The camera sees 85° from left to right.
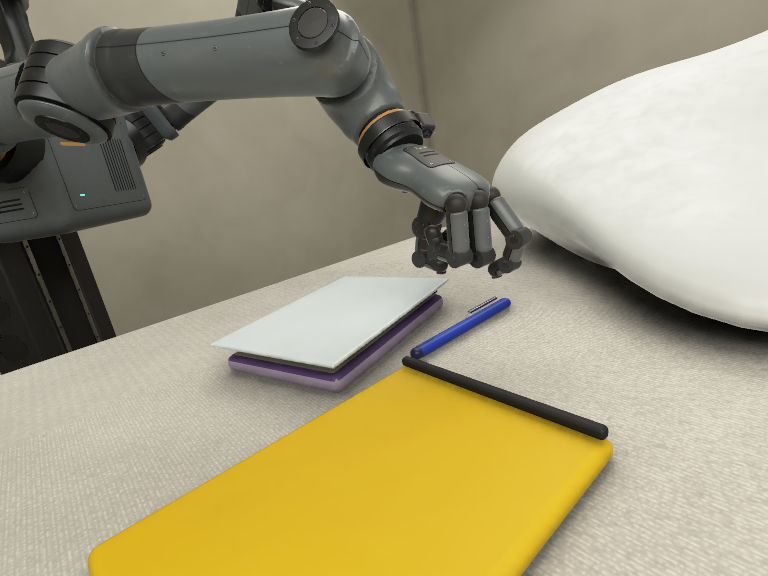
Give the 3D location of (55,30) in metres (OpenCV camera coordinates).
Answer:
(-1.362, -1.068, 1.735)

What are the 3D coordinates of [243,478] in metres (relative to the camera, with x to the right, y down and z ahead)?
(-0.084, 0.114, 0.251)

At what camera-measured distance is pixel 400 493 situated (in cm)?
22.0

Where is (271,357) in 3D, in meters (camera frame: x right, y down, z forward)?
(-0.108, 0.067, 0.401)

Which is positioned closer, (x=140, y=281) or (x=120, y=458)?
(x=120, y=458)

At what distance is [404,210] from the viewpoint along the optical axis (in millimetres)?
3127

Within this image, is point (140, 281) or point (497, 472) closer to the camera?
point (497, 472)

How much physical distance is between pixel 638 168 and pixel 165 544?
0.552 metres

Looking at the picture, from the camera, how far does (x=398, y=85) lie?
9.667 ft

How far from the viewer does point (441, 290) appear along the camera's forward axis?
0.572 meters

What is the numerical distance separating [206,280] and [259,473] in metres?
2.190

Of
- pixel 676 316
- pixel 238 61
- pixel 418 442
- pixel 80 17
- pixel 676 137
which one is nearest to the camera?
pixel 418 442

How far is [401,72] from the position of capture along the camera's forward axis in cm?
295.0

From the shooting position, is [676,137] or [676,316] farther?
[676,137]

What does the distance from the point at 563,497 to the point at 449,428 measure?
78 millimetres

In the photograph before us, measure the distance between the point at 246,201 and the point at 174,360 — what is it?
6.603 ft

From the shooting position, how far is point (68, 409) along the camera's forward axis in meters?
0.408

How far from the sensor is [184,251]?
85.14 inches

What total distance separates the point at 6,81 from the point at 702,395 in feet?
2.395

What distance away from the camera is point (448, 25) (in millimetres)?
2784

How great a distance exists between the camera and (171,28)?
38.1cm

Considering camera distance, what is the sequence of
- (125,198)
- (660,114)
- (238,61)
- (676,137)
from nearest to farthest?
(238,61)
(676,137)
(660,114)
(125,198)

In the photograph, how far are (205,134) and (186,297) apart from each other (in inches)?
33.51
